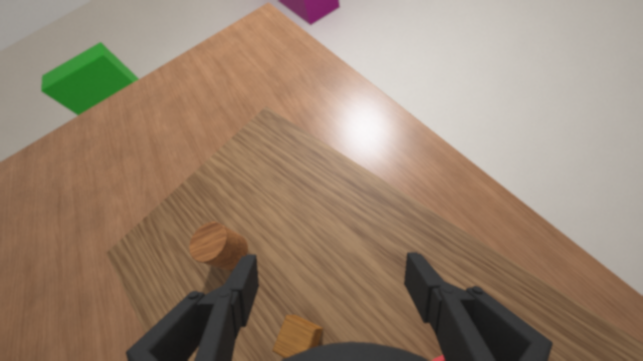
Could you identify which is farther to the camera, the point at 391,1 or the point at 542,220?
the point at 391,1

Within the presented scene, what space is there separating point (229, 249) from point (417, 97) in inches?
48.75

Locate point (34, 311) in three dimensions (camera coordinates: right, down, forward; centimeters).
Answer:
(-41.4, 18.9, 37.0)

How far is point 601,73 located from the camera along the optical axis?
1106mm

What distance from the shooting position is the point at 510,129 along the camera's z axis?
1.081m

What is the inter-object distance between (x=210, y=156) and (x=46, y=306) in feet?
1.019

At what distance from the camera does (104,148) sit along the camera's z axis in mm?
512

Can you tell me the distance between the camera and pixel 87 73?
1.338 meters

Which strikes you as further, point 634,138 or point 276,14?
point 634,138

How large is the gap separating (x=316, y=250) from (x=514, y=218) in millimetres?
226

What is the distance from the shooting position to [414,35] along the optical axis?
4.895 ft

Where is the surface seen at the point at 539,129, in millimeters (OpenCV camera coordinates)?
(893, -208, 1052)

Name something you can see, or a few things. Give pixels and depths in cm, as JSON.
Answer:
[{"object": "cylinder", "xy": [217, 246], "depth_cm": 29.0}, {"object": "cube", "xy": [296, 336], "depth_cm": 24.7}]

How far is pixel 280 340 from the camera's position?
0.249 metres

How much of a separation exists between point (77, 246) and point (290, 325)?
393 mm

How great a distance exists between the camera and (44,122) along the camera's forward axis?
78.48 inches

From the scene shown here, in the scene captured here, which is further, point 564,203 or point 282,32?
point 564,203

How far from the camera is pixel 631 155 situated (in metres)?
0.927
